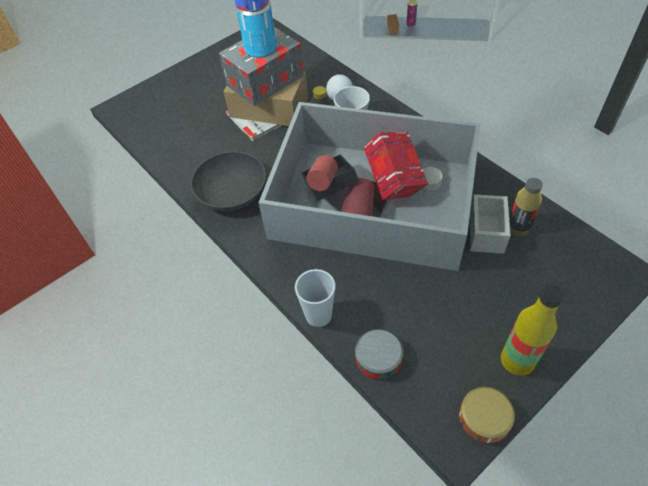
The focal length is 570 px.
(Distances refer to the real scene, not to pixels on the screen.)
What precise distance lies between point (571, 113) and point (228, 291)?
1.785m

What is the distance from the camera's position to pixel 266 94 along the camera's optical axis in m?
1.318

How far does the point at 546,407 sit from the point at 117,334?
152.8 cm

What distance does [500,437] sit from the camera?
91.4cm

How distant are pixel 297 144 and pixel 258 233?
0.232 m

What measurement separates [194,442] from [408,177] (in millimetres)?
1200

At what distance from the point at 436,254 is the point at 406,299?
0.105 m

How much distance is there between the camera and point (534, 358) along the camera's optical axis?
36.94 inches

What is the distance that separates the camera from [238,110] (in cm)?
139.0

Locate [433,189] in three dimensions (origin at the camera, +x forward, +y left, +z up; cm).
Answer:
(125.2, -24.2, 11.7)

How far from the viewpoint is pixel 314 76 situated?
151.2cm

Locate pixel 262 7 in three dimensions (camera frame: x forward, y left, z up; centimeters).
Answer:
(118.1, 12.9, 49.0)

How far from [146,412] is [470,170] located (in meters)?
1.393

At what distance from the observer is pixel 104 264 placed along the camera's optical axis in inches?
90.33

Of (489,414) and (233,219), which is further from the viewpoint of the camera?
(233,219)

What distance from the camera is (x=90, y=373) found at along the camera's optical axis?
201.8cm

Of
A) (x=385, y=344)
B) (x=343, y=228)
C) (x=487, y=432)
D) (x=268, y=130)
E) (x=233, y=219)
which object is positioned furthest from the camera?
(x=268, y=130)

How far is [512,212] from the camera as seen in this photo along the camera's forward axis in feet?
3.763

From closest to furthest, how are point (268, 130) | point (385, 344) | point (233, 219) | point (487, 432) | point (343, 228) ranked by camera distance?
point (487, 432) → point (385, 344) → point (343, 228) → point (233, 219) → point (268, 130)

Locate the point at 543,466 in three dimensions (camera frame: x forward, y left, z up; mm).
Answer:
(1749, -676, -691)

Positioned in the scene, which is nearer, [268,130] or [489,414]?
[489,414]

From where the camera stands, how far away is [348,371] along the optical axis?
1.018m
